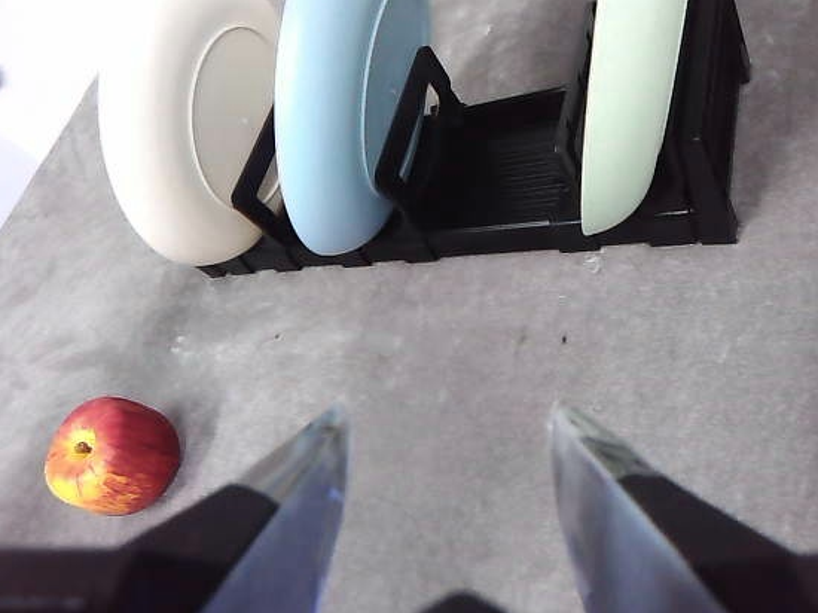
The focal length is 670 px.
- In the photo, compared with the light blue plate located at <356, 20>, is the apple down or up?
- Down
- I need the apple at the light blue plate located at <356, 20>. Do I move it left or right in the picture?
- Right
